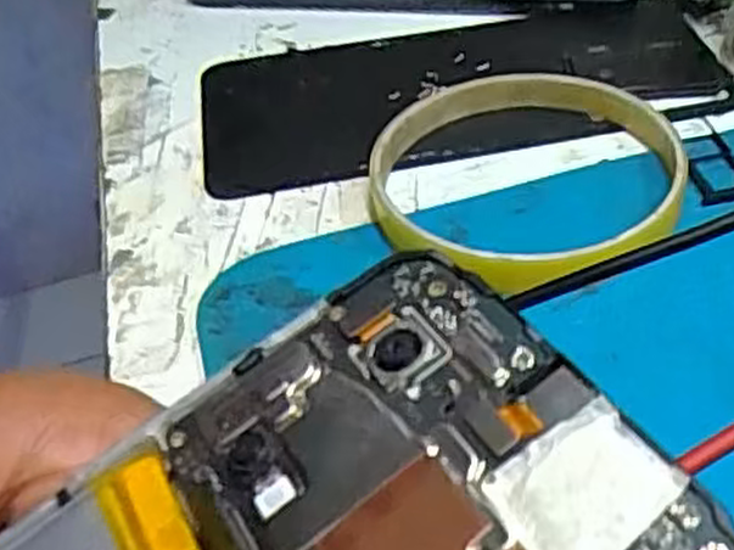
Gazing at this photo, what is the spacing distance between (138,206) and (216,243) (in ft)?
0.099

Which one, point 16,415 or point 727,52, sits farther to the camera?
point 727,52

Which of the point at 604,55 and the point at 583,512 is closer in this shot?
the point at 583,512

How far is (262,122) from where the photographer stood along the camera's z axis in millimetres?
293

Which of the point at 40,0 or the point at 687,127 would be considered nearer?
the point at 687,127

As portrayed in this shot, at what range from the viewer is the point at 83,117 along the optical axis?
1.521 meters

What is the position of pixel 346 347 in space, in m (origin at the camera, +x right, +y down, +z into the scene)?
(-0.002, 0.010, 0.126)

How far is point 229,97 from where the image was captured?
0.305 meters

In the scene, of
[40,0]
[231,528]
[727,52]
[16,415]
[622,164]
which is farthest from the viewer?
[40,0]

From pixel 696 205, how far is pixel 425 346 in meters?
0.140

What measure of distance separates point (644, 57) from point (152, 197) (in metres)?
0.154

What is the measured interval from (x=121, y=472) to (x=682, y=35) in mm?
241

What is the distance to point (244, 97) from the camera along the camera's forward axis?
30.3cm

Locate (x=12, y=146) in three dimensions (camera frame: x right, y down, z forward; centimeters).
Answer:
(-54.8, -20.3, 152.5)

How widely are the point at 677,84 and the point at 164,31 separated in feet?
0.599

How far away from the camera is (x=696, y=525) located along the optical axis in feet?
0.308

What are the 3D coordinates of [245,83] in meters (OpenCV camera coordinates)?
(-0.039, -0.063, 0.309)

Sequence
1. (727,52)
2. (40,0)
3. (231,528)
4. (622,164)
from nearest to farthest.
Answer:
1. (231,528)
2. (622,164)
3. (727,52)
4. (40,0)

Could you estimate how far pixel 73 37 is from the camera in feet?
4.787

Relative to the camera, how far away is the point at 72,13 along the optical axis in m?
1.441

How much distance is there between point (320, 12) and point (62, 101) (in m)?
1.265

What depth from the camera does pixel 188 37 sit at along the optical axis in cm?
33.5

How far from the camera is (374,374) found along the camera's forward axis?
0.398 feet
